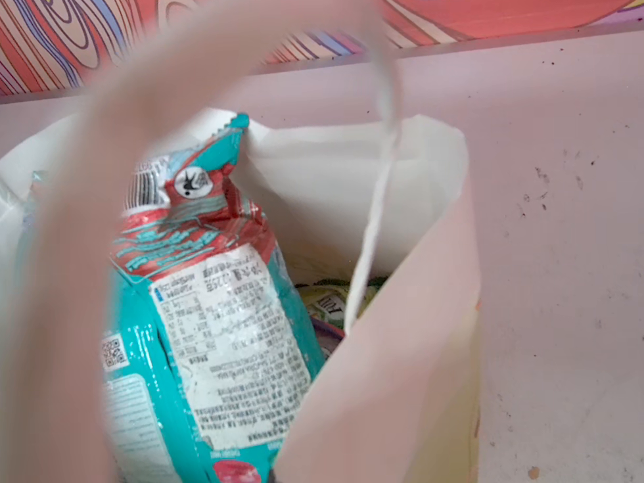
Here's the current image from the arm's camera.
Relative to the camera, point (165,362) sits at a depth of 19.4cm.
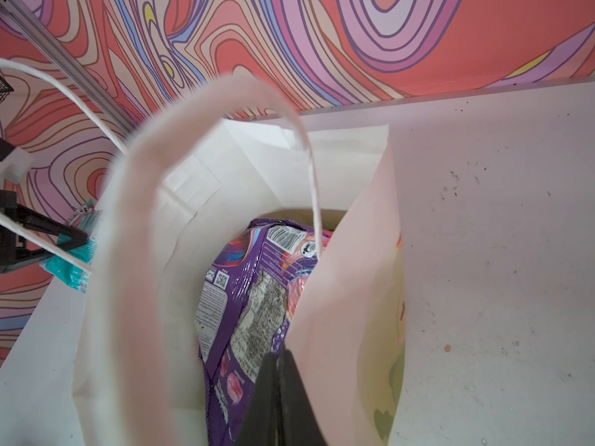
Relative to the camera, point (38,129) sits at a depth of 55.3cm.
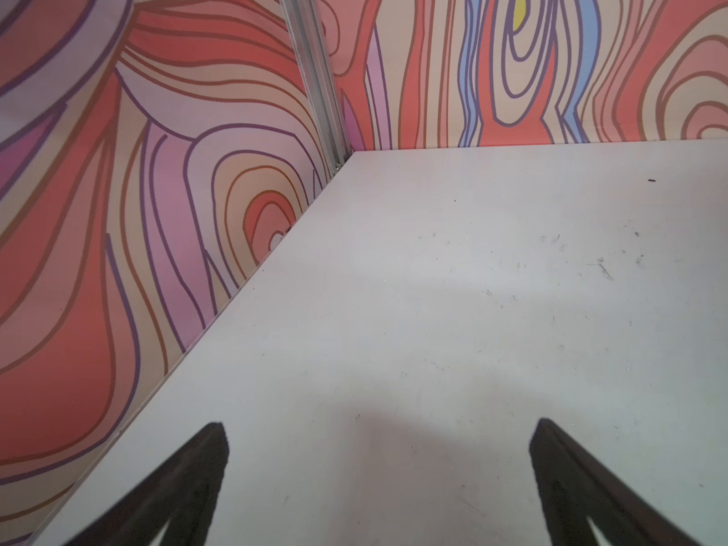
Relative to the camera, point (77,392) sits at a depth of 24.9cm.
